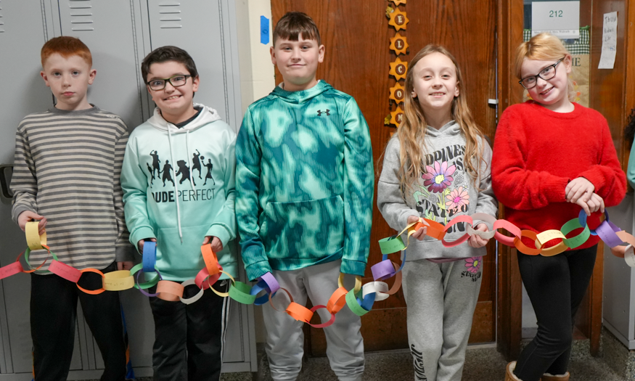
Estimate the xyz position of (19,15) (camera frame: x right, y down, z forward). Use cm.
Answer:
(-127, -75, 206)

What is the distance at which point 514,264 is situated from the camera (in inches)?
95.9

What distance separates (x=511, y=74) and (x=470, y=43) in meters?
0.28

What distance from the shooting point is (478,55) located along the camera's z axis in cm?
246

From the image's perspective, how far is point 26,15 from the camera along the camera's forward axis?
206 cm

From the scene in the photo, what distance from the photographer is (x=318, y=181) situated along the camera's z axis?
1831 mm

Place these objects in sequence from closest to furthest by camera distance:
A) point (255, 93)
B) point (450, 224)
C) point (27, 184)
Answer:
point (450, 224)
point (27, 184)
point (255, 93)

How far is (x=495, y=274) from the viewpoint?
261cm

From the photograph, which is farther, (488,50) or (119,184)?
(488,50)

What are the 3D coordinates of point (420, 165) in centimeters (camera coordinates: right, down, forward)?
(39, -9, 182)

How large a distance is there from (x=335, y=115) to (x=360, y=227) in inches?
17.2

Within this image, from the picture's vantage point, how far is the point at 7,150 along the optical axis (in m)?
2.16

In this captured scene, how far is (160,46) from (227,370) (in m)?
1.50

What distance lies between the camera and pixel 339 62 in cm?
242

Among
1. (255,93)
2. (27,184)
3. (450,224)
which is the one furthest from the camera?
(255,93)

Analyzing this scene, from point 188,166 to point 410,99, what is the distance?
3.01 feet

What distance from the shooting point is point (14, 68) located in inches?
82.8

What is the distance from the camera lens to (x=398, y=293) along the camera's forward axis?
2.62 metres

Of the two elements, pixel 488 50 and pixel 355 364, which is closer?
pixel 355 364

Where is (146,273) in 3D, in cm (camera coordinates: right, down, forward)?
(-68, 33, 192)

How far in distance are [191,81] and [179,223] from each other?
58cm

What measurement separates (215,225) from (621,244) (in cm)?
160

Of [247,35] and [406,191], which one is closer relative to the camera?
[406,191]
